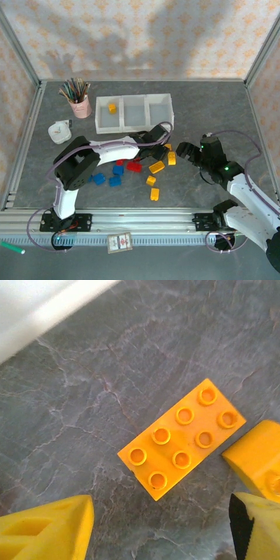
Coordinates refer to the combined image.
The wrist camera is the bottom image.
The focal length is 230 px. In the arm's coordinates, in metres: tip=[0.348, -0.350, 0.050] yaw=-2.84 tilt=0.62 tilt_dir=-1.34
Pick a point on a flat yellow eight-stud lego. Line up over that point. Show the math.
Flat yellow eight-stud lego: at (183, 438)
Going straight down, the gripper lands at: (157, 496)
Offset right in the picture ≈ 0.014 m
Offset up in the picture ≈ 0.029 m
Picture right, in the arm's axes = (cos(yaw), sin(yaw)) = (cos(-2.84), sin(-2.84)) = (-0.955, -0.297)
Picture up, in the arm's axes = (-sin(yaw), cos(yaw)) = (0.297, -0.955)
Move = offset right * picture right + offset up * picture up = 0.014 * (-0.955, -0.297) + 0.029 * (0.297, -0.955) = (-0.005, -0.032) m
Target = tip + move = (0.348, -0.350) + (-0.005, -0.032) = (0.343, -0.382) m
Length of the move = sqrt((-0.005)^2 + (-0.032)^2) = 0.032 m
Lined up already (within 0.02 m)? 0.032 >= 0.02, so no
